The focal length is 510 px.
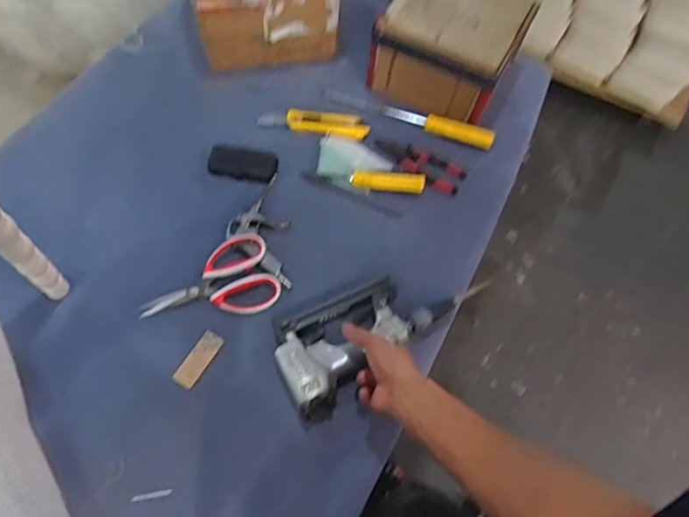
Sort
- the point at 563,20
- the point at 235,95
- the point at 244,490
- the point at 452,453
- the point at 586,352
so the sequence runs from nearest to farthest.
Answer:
the point at 452,453
the point at 244,490
the point at 235,95
the point at 586,352
the point at 563,20

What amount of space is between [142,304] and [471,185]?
1.823 feet

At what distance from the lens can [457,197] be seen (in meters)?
0.85

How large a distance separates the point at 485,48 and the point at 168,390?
778 mm

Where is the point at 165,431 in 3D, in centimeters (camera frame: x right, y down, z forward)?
(-22.6, 21.8, 63.0)

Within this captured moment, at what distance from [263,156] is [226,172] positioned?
0.216 ft

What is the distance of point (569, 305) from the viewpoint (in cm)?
165.8

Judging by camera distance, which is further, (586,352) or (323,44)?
(586,352)

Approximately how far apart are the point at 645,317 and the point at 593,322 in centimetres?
14.0

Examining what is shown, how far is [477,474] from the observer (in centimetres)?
45.6

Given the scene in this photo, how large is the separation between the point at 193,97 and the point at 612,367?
1.35 metres

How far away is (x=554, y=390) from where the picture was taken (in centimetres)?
151.6

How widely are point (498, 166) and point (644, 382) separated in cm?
100.1

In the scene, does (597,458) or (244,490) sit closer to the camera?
(244,490)

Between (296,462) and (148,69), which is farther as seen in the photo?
(148,69)

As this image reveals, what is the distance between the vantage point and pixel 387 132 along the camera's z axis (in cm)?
86.6

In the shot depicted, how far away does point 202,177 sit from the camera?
82.1cm

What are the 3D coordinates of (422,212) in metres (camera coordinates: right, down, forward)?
(0.126, -0.075, 0.830)

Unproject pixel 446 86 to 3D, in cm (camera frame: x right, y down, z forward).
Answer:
(16.8, -28.3, 83.9)

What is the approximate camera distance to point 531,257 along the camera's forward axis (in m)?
1.67

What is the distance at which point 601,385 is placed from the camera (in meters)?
1.51

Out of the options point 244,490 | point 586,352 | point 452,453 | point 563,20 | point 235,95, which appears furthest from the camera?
point 563,20

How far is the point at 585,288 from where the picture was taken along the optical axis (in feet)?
5.34
